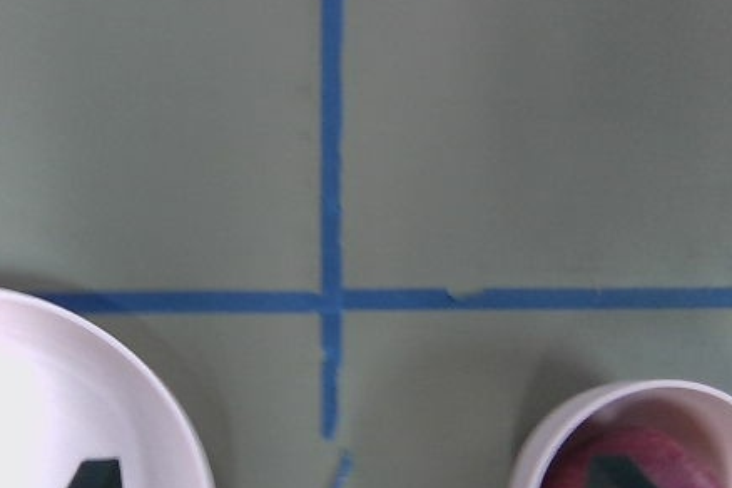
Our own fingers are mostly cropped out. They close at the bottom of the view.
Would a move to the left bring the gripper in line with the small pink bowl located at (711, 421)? no
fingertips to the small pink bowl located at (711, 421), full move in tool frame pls right 16.7 centimetres / down 5.6 centimetres / forward 18.1 centimetres
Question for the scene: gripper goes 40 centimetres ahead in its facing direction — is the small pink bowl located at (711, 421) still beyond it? no
